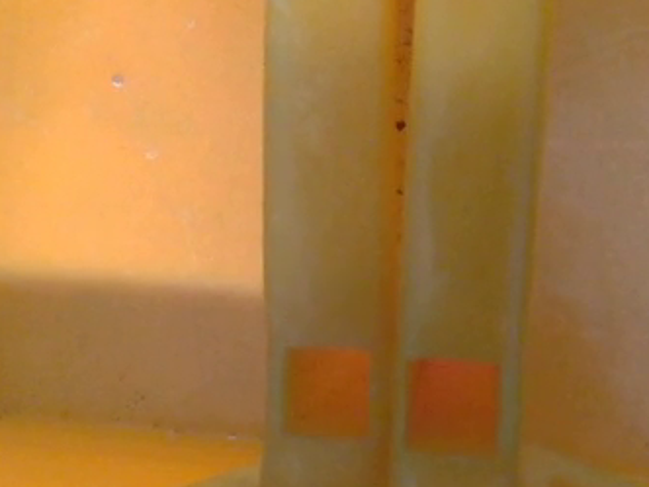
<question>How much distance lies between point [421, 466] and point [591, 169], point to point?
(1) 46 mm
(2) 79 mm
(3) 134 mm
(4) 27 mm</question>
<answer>2</answer>
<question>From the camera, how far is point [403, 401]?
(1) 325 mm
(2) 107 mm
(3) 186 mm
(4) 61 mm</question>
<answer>4</answer>
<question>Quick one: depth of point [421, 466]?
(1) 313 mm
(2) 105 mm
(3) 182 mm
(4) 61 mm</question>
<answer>4</answer>
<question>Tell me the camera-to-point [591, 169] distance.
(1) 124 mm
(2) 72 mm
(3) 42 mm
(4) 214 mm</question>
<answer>1</answer>
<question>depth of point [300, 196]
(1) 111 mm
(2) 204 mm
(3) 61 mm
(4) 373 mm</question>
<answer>3</answer>
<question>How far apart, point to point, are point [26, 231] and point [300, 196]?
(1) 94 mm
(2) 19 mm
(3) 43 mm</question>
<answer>1</answer>
